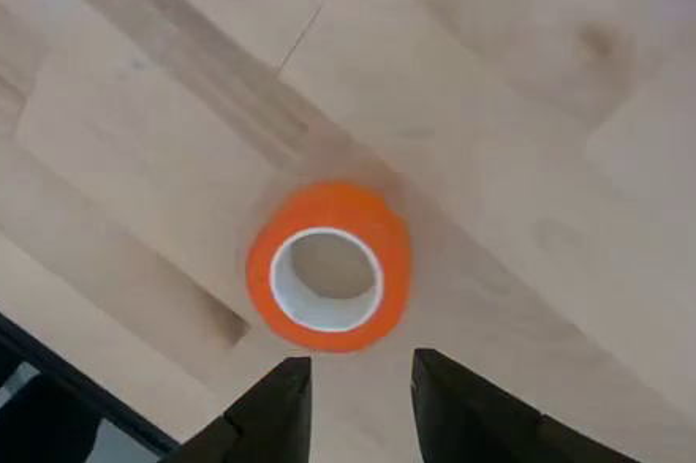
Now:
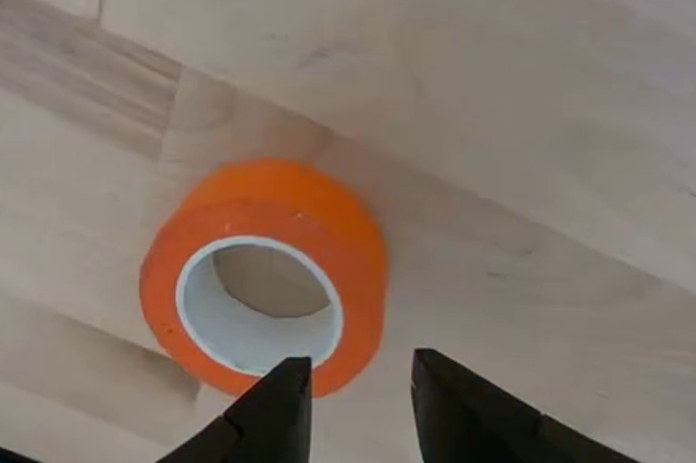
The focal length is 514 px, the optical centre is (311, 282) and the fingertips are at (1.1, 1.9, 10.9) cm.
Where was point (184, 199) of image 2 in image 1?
[292, 199]
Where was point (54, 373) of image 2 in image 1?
[132, 301]
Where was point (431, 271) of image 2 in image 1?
[439, 286]
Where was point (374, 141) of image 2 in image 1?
[427, 192]
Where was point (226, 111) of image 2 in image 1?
[339, 148]
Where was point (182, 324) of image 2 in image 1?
[274, 278]
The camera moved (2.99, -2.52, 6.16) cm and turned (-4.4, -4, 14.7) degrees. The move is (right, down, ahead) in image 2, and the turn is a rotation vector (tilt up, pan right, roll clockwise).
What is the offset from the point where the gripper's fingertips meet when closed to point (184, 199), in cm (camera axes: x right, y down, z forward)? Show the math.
In image 1: (292, 199)
Lens distortion: small
Corrected for the turn = (292, 199) rotated by (4.4, 4, -14.7) degrees = (302, 162)
Disparity in x = 302 - 184 = 118 px
Pixels from centre = 302 - 311 = -9 px
Depth = (focal length · move right - pixels from centre · move ahead) / disparity = (514 · 2.99 - (-9) · 6.16) / 118 = (1536.86 - (-55.44)) / 118 = 1592.3 / 118 = 13.5 cm
Right of the camera = (x - centre x) · depth / focal length = (184 - 311) · 13.5 / 514 = -3.3 cm
Down from the camera = (y - centre y) · depth / focal length = (199 - 282) · 13.5 / 514 = -2.2 cm
From the fingertips = (right, down, depth) - fingertips = (-3.3, -2.2, 13.5) - (1.1, 1.9, 10.9) = (-4.4, -4.1, 2.6) cm
Would closing now pinch that exact spot? no
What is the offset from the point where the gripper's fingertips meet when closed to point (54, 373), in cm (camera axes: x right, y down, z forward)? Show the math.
In image 1: (132, 301)
Lens distortion: small
Corrected for the turn = (132, 301) rotated by (4.4, 4, -14.7) degrees = (177, 301)
Disparity in x = 177 - 54 = 123 px
Pixels from centre = 177 - 311 = -134 px
Depth = (focal length · move right - pixels from centre · move ahead) / disparity = (514 · 2.99 - (-134) · 6.16) / 123 = (1536.86 - (-825.44)) / 123 = 2362.3 / 123 = 19.2 cm
Right of the camera = (x - centre x) · depth / focal length = (54 - 311) · 19.2 / 514 = -9.6 cm
Down from the camera = (y - centre y) · depth / focal length = (373 - 282) · 19.2 / 514 = 3.4 cm
From the fingertips = (right, down, depth) - fingertips = (-9.6, 3.4, 19.2) - (1.1, 1.9, 10.9) = (-10.7, 1.5, 8.3) cm
Would closing now pinch that exact spot? no
